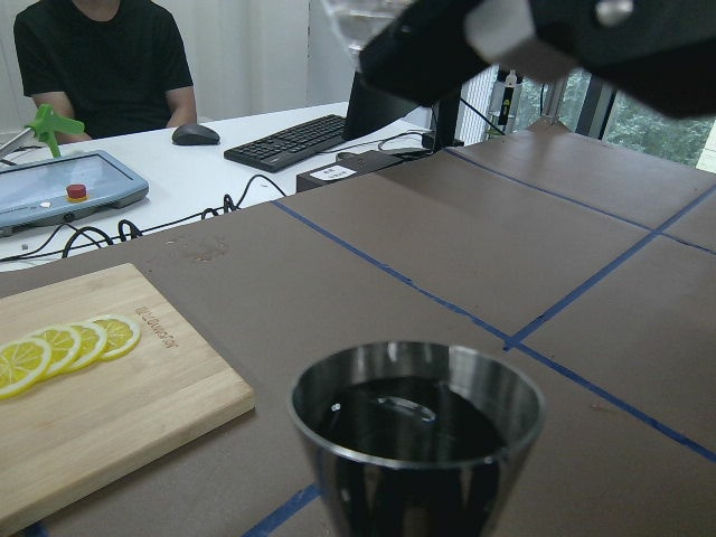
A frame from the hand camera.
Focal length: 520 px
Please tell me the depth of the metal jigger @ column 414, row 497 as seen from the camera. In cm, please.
8.6

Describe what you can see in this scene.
A shiny metal cup holding liquid stands in front on a brown surface marked with blue tape lines, next to a wooden board with yellow citrus slices. Behind it is a white desk with a keyboard, a mouse, cables and a tablet-like device with a red button. A person in a dark T-shirt sits at the far side, and part of a dark gripper shows at the top.

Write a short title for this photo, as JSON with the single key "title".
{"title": "Drink Preparation at a Robot Workstation"}

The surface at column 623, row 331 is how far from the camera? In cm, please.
53.6

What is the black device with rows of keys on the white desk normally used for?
Typing on a computer

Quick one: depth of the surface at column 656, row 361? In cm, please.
49.8

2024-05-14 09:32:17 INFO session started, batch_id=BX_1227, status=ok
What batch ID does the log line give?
BX_1227

